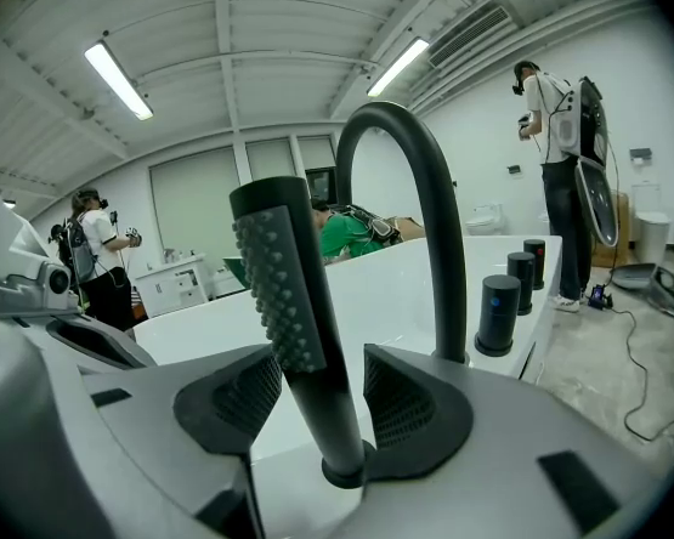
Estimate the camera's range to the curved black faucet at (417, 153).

11cm

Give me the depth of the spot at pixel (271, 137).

277cm

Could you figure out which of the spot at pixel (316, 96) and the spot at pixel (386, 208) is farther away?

the spot at pixel (386, 208)

